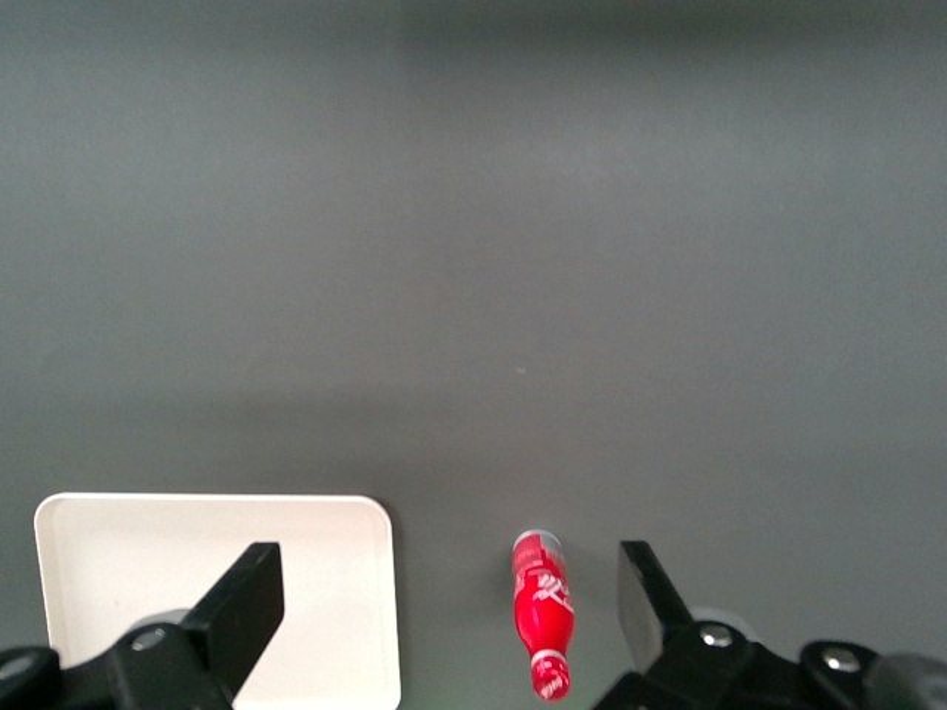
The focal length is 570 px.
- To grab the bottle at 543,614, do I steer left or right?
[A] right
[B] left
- A
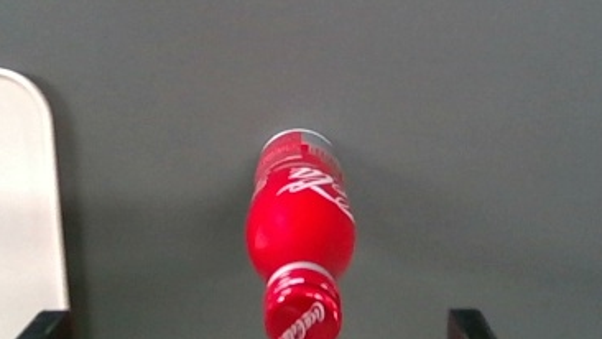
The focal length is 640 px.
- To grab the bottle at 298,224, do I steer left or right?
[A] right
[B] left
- A
